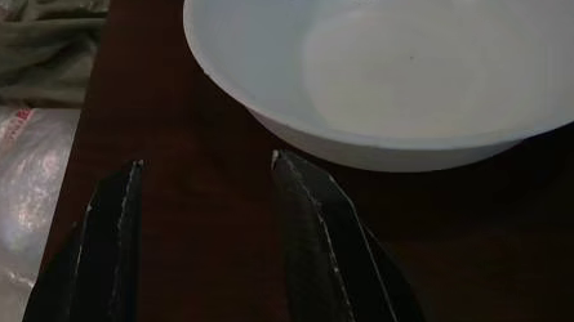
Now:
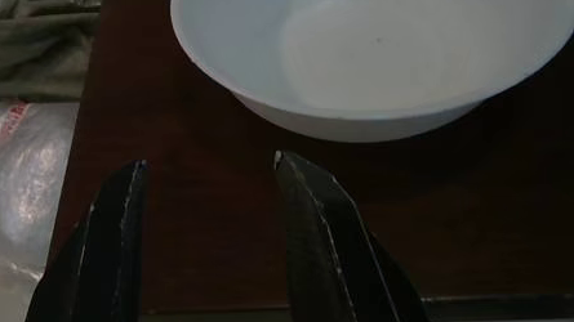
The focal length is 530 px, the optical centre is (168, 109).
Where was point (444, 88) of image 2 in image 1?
[485, 113]
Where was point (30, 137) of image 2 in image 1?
[33, 143]
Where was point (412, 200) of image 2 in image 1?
[447, 239]
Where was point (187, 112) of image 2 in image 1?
[196, 128]
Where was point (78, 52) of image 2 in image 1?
[86, 57]
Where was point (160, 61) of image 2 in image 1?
[169, 70]
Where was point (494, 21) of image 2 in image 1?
[544, 40]
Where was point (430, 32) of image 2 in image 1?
[468, 50]
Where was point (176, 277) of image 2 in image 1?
[176, 314]
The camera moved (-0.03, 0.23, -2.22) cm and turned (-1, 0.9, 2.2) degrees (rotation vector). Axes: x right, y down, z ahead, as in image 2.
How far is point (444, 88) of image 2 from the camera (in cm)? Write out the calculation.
Match in image 1: (485, 113)
Lens distortion: small
Corrected for the turn = (485, 113) rotated by (1, -0.9, -2.2) degrees = (474, 92)
Shift in x = 474 - 444 = 30 px
Pixels from centre = 474 - 168 = 306 px
Depth = (focal length * move right - pixels from centre * move ahead) / shift = (530 * (-0.03) - 306 * (-2.22)) / 30 = (-15.9 - (-679.32)) / 30 = 663.42 / 30 = 22.1 cm
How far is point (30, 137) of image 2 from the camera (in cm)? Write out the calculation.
Match in image 1: (33, 143)
Lens distortion: small
Corrected for the turn = (33, 143) rotated by (1, -0.9, -2.2) degrees = (25, 139)
Shift in x = 25 - 30 = -5 px, too small to triangulate
Estimated depth ~ 85.2 cm
